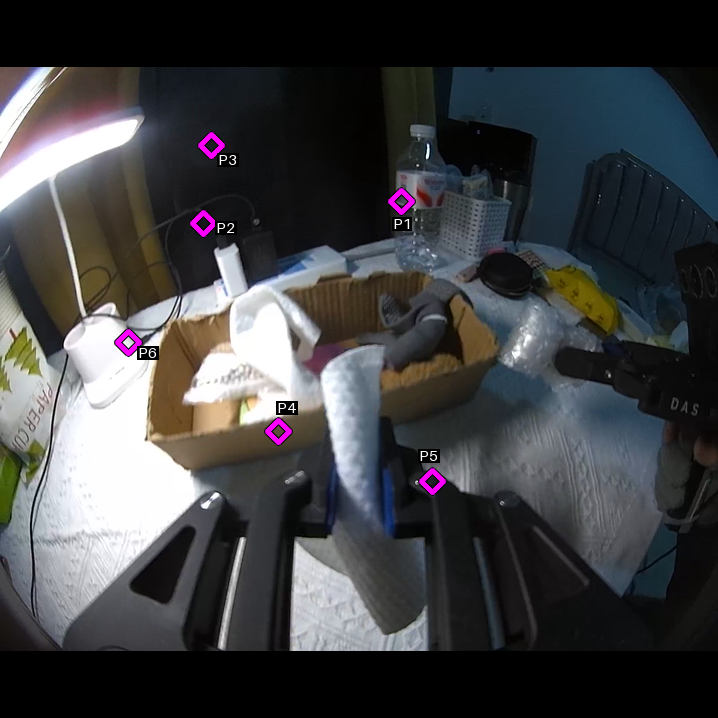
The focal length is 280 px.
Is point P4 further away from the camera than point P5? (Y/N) Y
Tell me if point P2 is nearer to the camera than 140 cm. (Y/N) Y
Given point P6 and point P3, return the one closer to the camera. point P6
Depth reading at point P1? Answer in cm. 33.4 cm
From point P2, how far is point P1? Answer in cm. 53.8 cm
